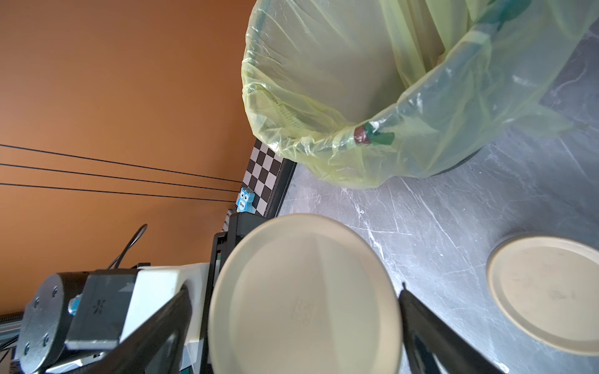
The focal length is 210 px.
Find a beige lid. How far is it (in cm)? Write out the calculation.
Pixel: (277, 301)
Edge pixels: (213, 294), (395, 294)
Span in pixels = 395 - 213 = 182 px
Physical span: about 7.5 cm
Depth = focal length * physical span / span in pixels = 210 * 7.5 / 182 = 8.7 cm
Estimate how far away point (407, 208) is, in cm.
35.3
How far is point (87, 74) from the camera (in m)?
0.430
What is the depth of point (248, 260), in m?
0.095
